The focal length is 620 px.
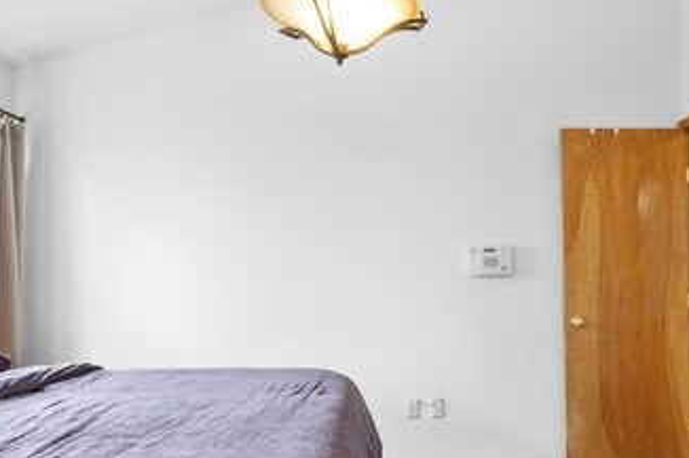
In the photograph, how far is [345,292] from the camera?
12.3ft

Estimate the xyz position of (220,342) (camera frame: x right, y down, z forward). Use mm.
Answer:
(-748, 709, 3829)

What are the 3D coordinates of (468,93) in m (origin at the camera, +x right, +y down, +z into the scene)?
(0.76, -0.81, 3.78)

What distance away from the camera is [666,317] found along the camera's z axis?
3.50 meters

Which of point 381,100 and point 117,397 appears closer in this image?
point 117,397

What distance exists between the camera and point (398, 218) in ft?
12.3

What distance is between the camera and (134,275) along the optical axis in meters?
3.95

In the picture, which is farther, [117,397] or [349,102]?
[349,102]

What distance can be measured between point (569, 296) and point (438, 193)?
3.23ft

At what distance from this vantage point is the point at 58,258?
4025mm

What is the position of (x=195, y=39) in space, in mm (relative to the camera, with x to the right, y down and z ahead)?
(-905, -1161, 4010)

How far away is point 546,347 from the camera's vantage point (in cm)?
361

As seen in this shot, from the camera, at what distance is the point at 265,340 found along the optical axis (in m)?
3.80

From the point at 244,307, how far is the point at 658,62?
289 cm

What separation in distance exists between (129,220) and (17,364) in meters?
1.12

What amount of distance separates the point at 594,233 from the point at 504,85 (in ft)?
3.41

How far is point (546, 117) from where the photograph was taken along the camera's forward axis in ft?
12.2

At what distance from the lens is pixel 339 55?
208cm

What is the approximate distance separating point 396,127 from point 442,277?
95 centimetres

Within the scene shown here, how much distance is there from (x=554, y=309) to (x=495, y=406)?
68cm
